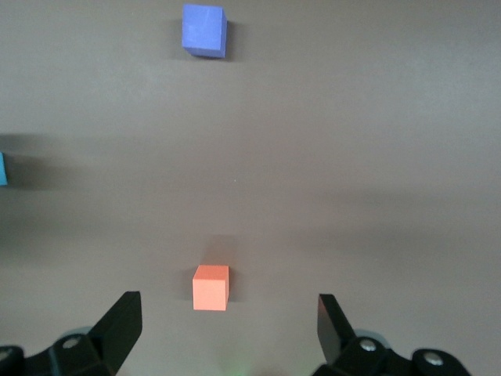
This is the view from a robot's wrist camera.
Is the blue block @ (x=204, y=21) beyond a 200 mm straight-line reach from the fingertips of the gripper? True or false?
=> True.
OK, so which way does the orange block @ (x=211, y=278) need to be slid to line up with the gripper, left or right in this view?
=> Right.
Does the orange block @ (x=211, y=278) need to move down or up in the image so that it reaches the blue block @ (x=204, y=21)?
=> Up.
